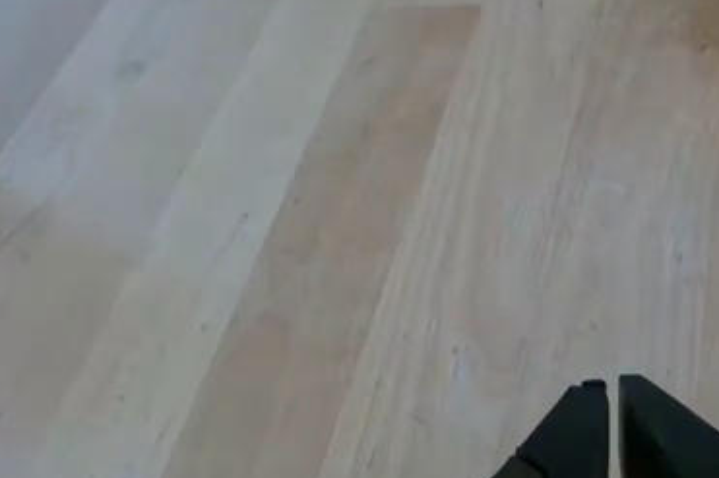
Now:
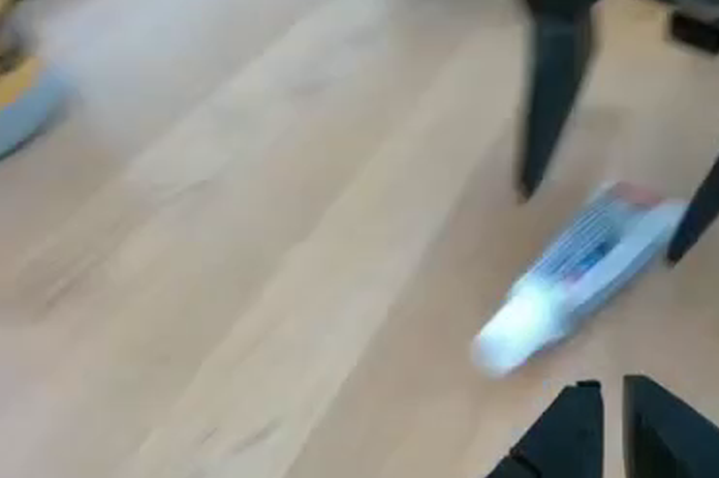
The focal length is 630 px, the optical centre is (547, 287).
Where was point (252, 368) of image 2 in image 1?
[98, 417]
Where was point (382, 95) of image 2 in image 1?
[213, 54]
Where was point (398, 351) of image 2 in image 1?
[240, 367]
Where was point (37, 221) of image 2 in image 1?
out of view
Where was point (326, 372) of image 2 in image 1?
[170, 407]
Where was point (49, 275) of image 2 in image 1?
out of view
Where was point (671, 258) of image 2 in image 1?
moved
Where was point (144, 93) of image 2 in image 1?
out of view
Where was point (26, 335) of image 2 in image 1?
out of view
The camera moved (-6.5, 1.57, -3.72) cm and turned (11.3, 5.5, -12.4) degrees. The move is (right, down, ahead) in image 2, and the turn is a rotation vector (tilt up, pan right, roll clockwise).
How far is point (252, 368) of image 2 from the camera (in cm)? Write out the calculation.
Same point in image 1: (98, 417)
Lens distortion: small
With the camera's turn undone = (98, 417) rotated by (-11.3, -5.5, 12.4) degrees = (-61, 446)
Shift in x = -61 - 252 = -313 px
Pixels from centre = -61 - 547 = -608 px
Depth = (focal length × move right - pixels from centre × move ahead) / shift = (630 × (-6.5) - (-608) × (-3.72)) / (-313) = (-4095 - 2261.76) / (-313) = -6356.76 / (-313) = 20.3 cm
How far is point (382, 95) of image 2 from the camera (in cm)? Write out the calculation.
Same point in image 1: (213, 54)
Lens distortion: small
With the camera's turn undone = (213, 54) rotated by (-11.3, -5.5, 12.4) degrees = (201, 108)
Shift in x = 201 - 382 = -181 px
Pixels from centre = 201 - 547 = -346 px
Depth = (focal length × move right - pixels from centre × move ahead) / shift = (630 × (-6.5) - (-346) × (-3.72)) / (-181) = (-4095 - 1287.12) / (-181) = -5382.12 / (-181) = 29.7 cm
